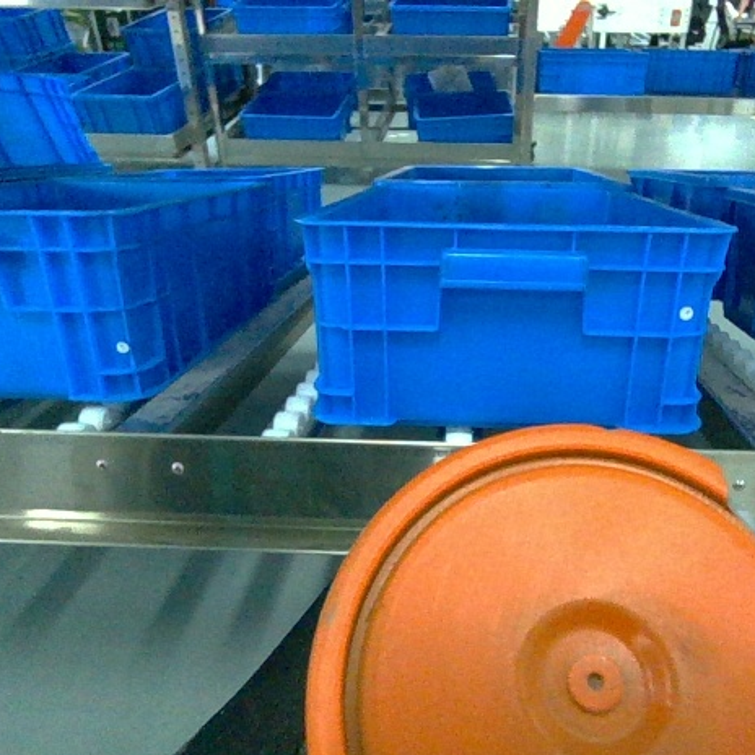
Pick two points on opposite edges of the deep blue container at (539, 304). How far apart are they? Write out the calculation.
Real span ≈ 29.3 cm
Edge pixels: (316, 299), (706, 309)
Apparent span = √((706 − 316)² + (309 − 299)²) = 390 px
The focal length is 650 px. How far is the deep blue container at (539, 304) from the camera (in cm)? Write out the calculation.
Depth = focal length × real span ÷ apparent span = 650 × 29.3 ÷ 390 = 48.8 cm
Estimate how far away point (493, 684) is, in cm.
7.0
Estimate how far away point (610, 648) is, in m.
0.071
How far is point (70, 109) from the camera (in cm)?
119.9
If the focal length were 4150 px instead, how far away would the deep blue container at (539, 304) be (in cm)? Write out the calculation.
Depth = focal length × real span ÷ apparent span = 4150 × 29.3 ÷ 390 = 311.8 cm
